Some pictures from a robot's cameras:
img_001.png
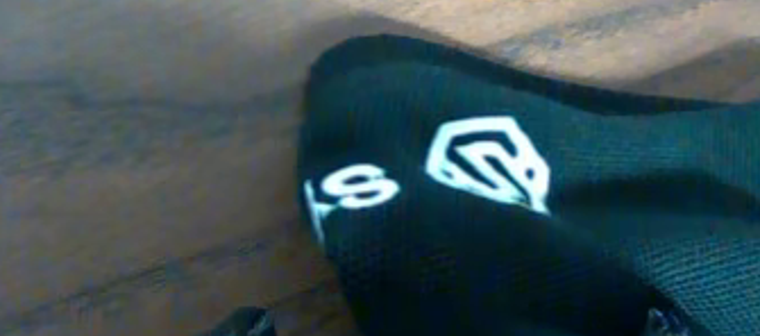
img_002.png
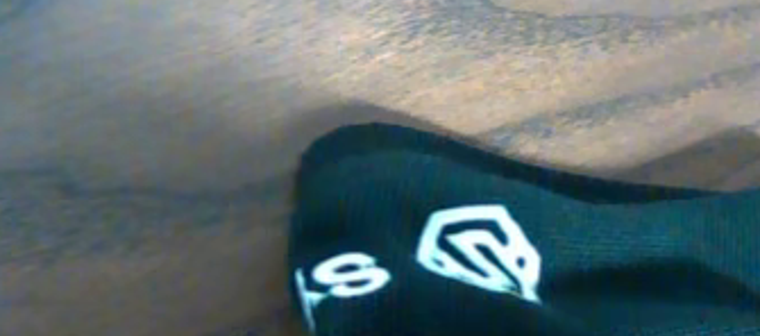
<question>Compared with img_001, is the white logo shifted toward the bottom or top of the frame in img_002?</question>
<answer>bottom</answer>
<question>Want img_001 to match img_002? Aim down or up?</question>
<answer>up</answer>
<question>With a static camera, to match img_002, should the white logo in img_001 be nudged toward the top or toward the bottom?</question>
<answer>toward the bottom</answer>
